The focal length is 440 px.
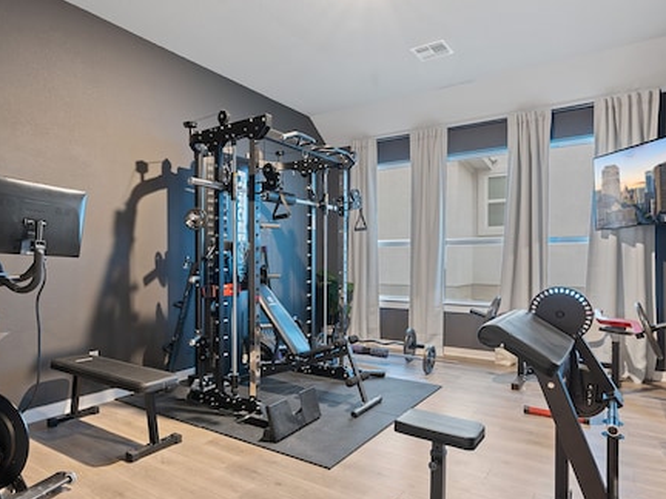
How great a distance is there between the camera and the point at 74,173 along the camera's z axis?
10.8 feet

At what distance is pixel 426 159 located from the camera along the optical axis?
5896 millimetres

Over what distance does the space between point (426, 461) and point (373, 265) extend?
3731 mm

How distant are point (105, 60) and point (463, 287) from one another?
559cm

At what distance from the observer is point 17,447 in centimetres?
184

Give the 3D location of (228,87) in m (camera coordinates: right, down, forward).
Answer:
(-1.20, -1.83, 4.88)

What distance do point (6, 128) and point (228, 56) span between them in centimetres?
221

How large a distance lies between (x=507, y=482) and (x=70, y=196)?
276cm

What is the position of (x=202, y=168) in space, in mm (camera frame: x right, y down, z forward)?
(-1201, -734, 3878)

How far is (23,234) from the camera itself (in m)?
1.87

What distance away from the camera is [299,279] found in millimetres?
6053

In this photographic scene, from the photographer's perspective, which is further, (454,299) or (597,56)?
(454,299)

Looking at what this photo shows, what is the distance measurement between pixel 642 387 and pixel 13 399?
5.49 metres

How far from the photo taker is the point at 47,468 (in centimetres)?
228

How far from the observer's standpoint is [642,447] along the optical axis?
303 centimetres

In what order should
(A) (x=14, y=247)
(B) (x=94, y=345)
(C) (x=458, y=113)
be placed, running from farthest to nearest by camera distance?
1. (C) (x=458, y=113)
2. (B) (x=94, y=345)
3. (A) (x=14, y=247)

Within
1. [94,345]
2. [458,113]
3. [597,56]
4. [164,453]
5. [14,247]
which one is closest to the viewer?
[14,247]

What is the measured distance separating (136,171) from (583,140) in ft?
15.8

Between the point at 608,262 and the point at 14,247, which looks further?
the point at 608,262

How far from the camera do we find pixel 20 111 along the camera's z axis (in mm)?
2973

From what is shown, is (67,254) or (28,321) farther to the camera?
(28,321)

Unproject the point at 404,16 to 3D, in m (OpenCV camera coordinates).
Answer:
(0.56, -1.93, 3.81)

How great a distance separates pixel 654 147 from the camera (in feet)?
14.4
